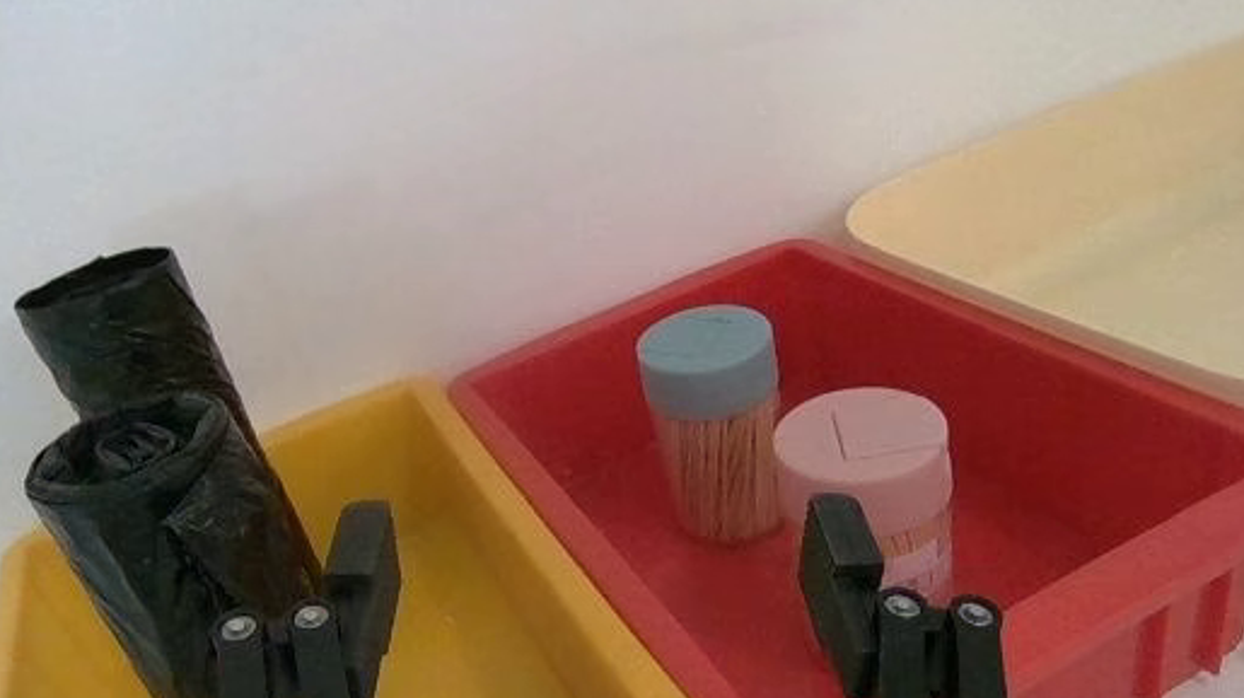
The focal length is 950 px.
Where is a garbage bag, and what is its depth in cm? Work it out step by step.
Position in the image: (163, 547)
Edges: (99, 610), (282, 498)
Span in the image = √((282 - 99)² + (610 - 498)²) = 215 px
Real span ≈ 4.2 cm
Distance from the camera = focal length · real span / span in the image = 950 · 4.2 / 215 = 18.6 cm
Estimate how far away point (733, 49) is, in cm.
40.6
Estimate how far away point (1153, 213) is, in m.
0.528
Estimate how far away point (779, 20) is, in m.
0.410
